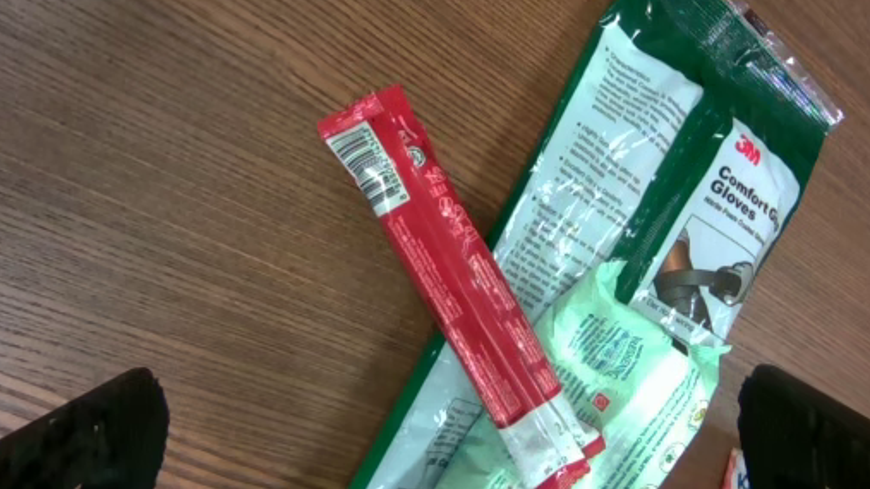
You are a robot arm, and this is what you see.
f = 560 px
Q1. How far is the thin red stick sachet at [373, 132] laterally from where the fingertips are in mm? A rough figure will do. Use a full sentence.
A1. Measured sideways from the fingers, the position of the thin red stick sachet is 28 mm to the left.

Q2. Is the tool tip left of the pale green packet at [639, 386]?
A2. yes

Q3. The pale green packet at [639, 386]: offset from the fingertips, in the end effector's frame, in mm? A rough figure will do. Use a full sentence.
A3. Move 67 mm to the right, 78 mm down and 82 mm forward.

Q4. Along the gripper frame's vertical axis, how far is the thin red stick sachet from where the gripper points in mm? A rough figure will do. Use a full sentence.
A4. Viewed through the wrist-mounted camera, the thin red stick sachet is displaced vertically from the gripper's boresight by 9 mm up.

